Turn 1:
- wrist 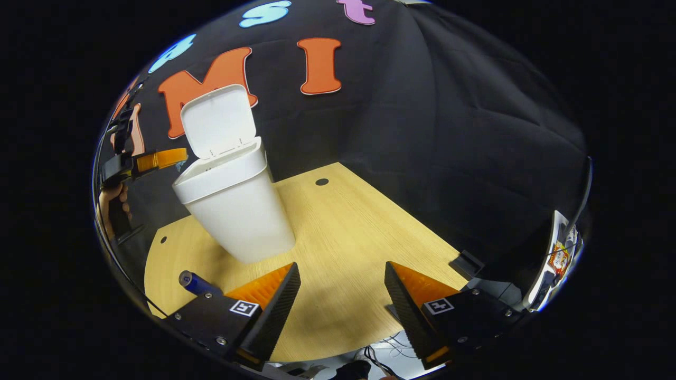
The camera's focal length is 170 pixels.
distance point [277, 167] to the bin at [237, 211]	42 cm
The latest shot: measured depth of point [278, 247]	36 cm
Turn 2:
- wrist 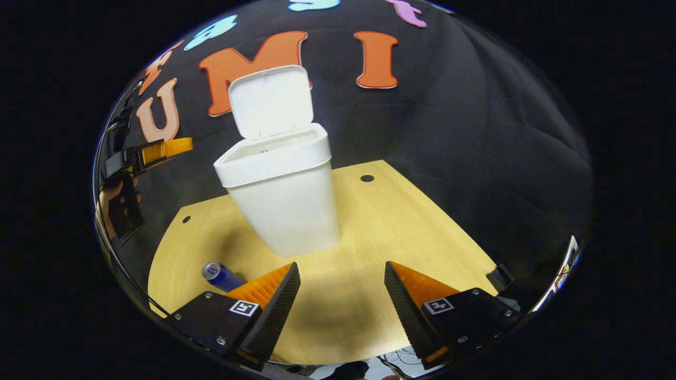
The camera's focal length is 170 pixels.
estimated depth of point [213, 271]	21 cm
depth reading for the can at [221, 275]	21 cm
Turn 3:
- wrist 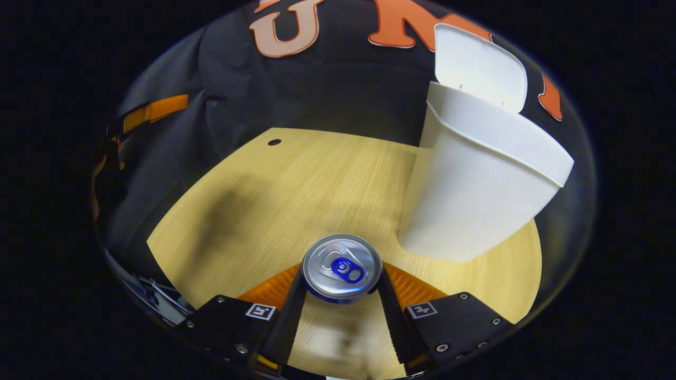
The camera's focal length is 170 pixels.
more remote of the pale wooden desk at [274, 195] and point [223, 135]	point [223, 135]
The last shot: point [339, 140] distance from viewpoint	55 cm
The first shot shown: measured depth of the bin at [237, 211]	27 cm
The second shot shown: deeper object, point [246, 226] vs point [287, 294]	point [246, 226]
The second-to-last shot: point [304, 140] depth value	36 cm
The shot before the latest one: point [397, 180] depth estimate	58 cm
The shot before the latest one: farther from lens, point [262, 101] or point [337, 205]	point [337, 205]
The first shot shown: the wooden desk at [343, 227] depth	43 cm
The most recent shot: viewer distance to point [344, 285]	10 cm
